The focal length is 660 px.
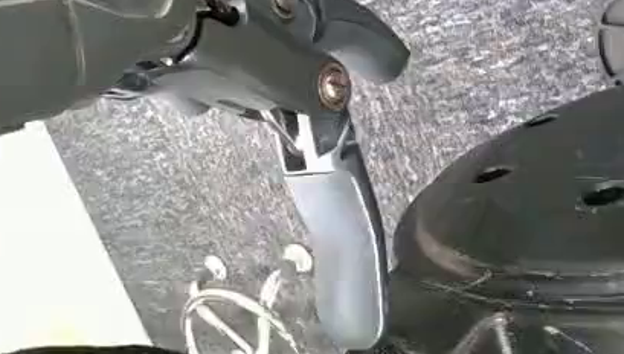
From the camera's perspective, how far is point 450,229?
12.9 cm

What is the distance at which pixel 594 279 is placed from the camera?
0.098 meters

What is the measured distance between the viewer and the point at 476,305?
0.355ft

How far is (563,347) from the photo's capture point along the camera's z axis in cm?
9.8

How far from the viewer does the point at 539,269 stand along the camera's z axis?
4.15 inches

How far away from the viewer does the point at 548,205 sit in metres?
0.117

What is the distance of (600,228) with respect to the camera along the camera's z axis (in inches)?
4.13

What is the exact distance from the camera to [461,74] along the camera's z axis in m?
0.807

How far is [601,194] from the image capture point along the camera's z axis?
4.45 inches
